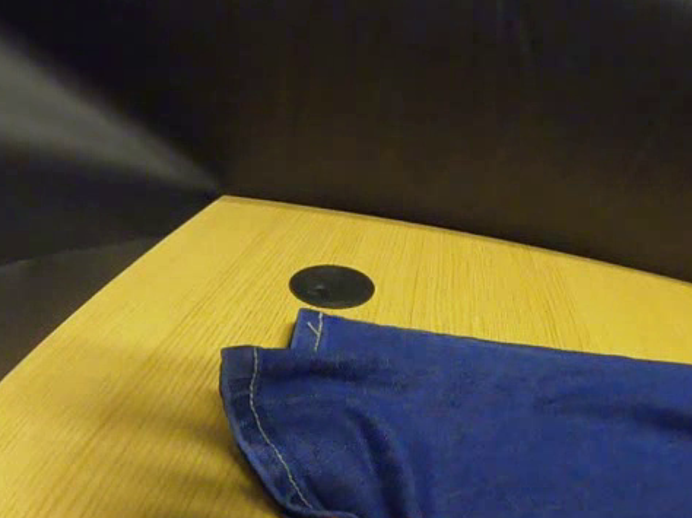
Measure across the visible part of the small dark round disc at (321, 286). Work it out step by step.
Physical size ≈ 5.0 cm
Edges: (289, 286), (373, 286)
Apparent size = 373 − 289 = 84 px
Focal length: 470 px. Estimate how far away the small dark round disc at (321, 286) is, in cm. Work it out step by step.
Distance from the camera = focal length × physical size / apparent size = 470 × 5.0 / 84 = 28.0 cm
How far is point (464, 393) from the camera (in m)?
0.21
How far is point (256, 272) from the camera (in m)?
0.28
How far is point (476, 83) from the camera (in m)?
0.24
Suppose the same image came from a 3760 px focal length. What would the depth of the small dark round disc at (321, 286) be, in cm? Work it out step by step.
Distance from the camera = focal length × physical size / apparent size = 3760 × 5.0 / 84 = 223.8 cm
